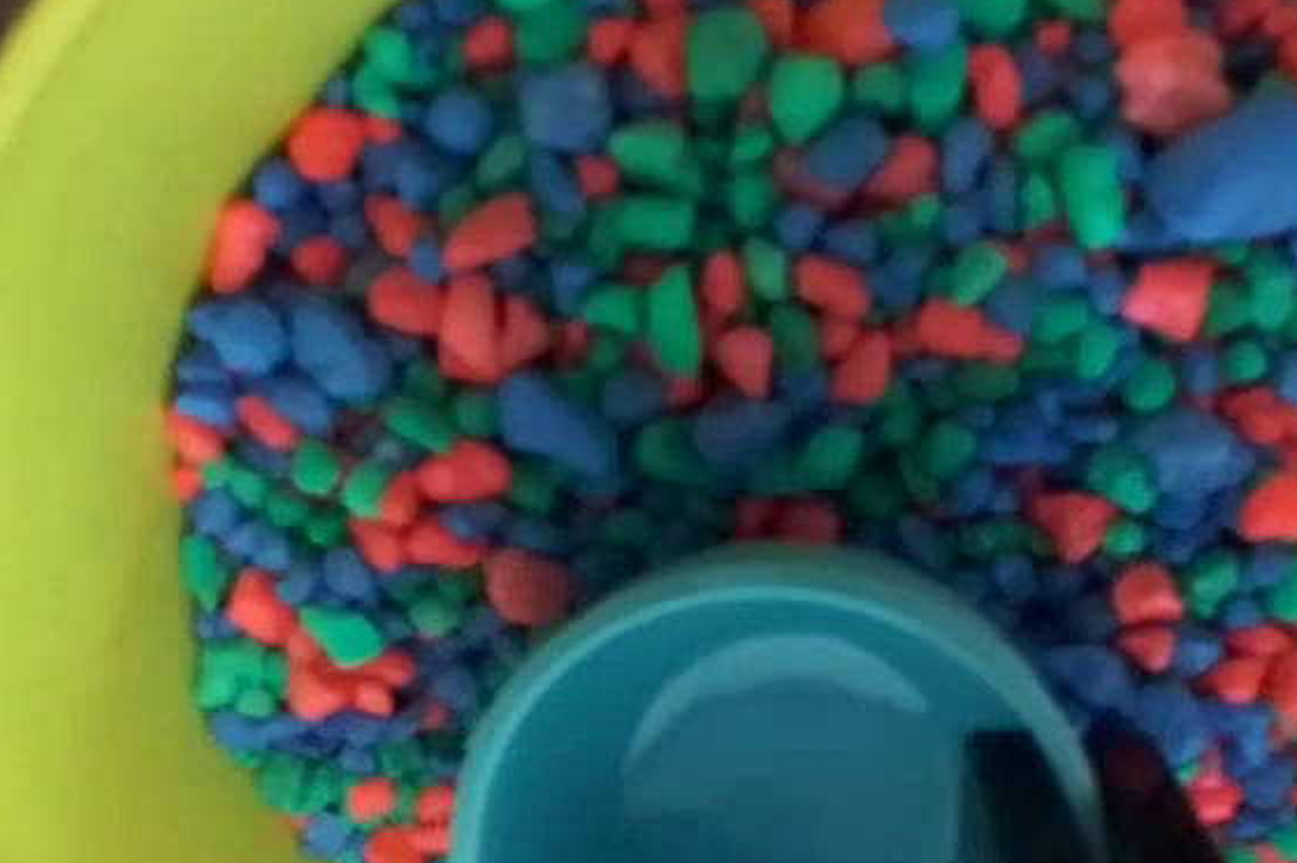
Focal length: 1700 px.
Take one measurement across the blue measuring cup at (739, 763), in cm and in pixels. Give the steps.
True size ≈ 5.6 cm
Endpoints: (454, 840), (1039, 684)
Apparent size = sqrt((1039 - 454)^2 + (840 - 684)^2) = 605 px
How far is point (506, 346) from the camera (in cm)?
16.1
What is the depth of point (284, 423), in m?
0.17
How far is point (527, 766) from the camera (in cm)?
16.3
